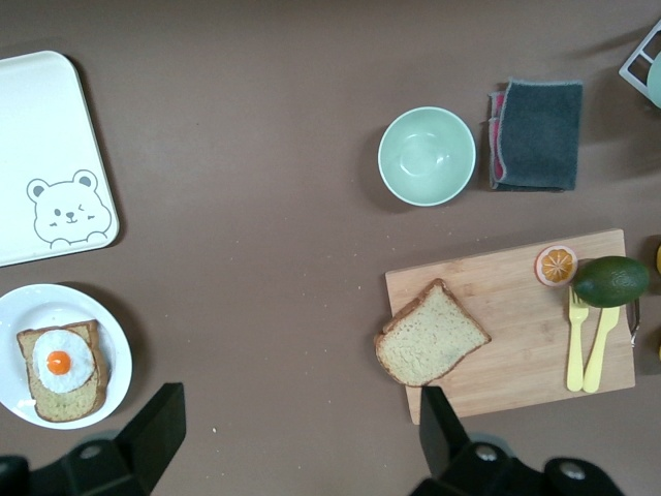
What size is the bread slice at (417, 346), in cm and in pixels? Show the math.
True size ≈ 14.0 cm
Edge pixels: (387, 372), (464, 308)
Apparent size = √((464 − 387)² + (372 − 308)²) = 100 px
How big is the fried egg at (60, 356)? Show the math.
True size ≈ 9.3 cm
Edge pixels: (48, 331), (76, 388)
Apparent size = √((76 − 48)² + (388 − 331)²) = 64 px
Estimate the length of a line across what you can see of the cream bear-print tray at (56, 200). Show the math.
True size ≈ 27.4 cm
Edge pixels: (24, 54), (61, 255)
Apparent size = √((61 − 24)² + (255 − 54)²) = 204 px
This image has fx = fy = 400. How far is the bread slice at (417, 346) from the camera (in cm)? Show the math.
Depth = focal length × true size ÷ apparent size = 400 × 14.0 ÷ 100 = 56.0 cm
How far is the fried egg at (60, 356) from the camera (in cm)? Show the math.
Depth = focal length × true size ÷ apparent size = 400 × 9.3 ÷ 64 = 58.1 cm
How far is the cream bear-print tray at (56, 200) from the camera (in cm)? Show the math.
Depth = focal length × true size ÷ apparent size = 400 × 27.4 ÷ 204 = 53.7 cm
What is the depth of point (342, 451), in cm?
62.5
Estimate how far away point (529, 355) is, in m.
0.58
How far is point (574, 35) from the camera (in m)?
0.52
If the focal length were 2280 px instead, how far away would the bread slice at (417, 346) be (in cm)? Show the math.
Depth = focal length × true size ÷ apparent size = 2280 × 14.0 ÷ 100 = 319.2 cm
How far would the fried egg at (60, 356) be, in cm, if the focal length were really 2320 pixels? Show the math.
Depth = focal length × true size ÷ apparent size = 2320 × 9.3 ÷ 64 = 337.1 cm
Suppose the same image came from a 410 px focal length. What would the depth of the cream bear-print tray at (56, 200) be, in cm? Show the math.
Depth = focal length × true size ÷ apparent size = 410 × 27.4 ÷ 204 = 55.1 cm
